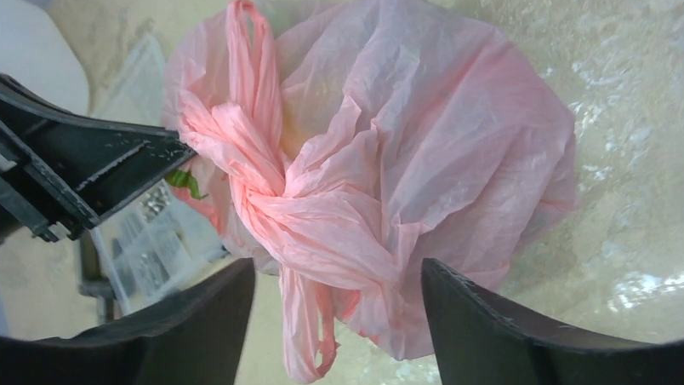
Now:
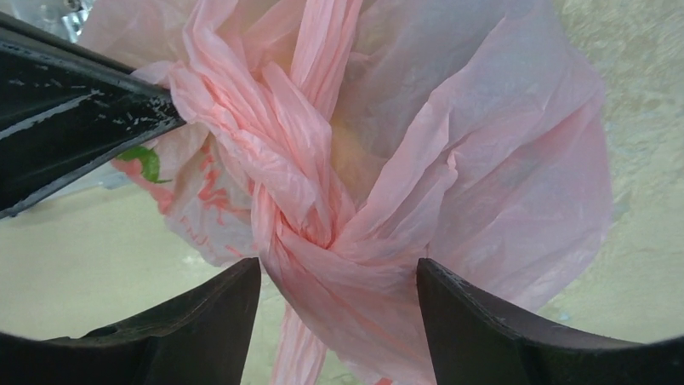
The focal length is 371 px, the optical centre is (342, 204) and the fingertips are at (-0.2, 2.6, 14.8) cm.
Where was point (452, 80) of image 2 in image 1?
[351, 72]
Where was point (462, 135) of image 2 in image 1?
[369, 105]
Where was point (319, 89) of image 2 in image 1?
[253, 103]
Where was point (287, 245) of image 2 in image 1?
[252, 202]
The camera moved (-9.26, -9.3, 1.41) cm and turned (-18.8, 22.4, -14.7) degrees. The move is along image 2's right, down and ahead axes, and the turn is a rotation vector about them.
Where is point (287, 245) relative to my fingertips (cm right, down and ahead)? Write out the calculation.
Same point in image 1: (252, 202)
Lens distortion: small
Corrected for the turn = (252, 202) rotated by (18.8, -22.4, 14.7) degrees = (81, 8)
Disparity in y = 8 - 245 = -237 px
Pixels from centre = 8 - 204 = -196 px
Depth = (focal length · move down - pixels from centre · move ahead) / disparity = (371 · (-9.3) - (-196) · 1.41) / (-237) = (-3450.3 - (-276.36)) / (-237) = -3173.94 / (-237) = 13.4 cm
Right of the camera = (x - centre x) · depth / focal length = (287 - 342) · 13.4 / 371 = -2.0 cm
Down from the camera = (y - centre y) · depth / focal length = (245 - 204) · 13.4 / 371 = 1.5 cm
Offset = (right, down, depth) - fingertips = (-2.0, 1.5, 13.4) - (-0.2, 2.6, 14.8) = (-1.8, -1.1, -1.4) cm
Between the fingers? maybe
